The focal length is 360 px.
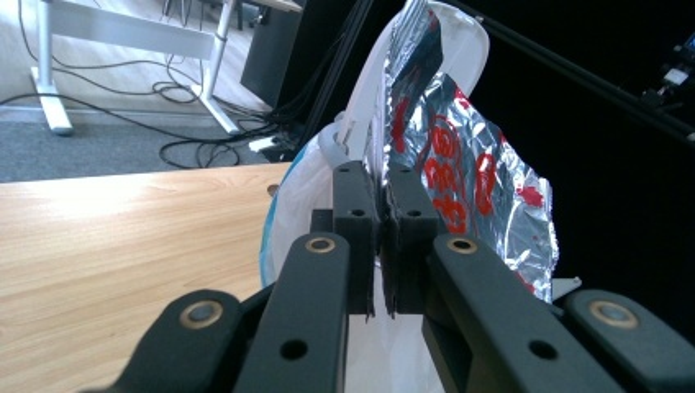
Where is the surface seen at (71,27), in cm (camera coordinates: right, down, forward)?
(-117.1, -72.1, 149.6)

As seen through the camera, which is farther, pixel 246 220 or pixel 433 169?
pixel 246 220

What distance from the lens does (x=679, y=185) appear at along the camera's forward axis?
0.939m

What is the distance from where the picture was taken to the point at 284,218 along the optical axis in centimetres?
29.2

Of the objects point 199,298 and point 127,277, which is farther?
point 127,277

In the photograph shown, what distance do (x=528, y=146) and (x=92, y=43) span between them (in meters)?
2.396

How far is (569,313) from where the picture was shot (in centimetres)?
6.0

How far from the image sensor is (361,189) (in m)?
0.102

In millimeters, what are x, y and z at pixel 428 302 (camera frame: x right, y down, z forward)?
(19, 25, 85)

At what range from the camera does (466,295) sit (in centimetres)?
6.2

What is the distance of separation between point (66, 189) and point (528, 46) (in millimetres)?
1254

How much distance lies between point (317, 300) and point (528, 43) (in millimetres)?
1322

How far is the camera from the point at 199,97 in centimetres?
211.4

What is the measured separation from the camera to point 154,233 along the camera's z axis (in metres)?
0.450

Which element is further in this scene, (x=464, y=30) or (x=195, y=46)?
(x=195, y=46)

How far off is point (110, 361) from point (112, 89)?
1.910 m

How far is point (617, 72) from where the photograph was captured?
1006 millimetres
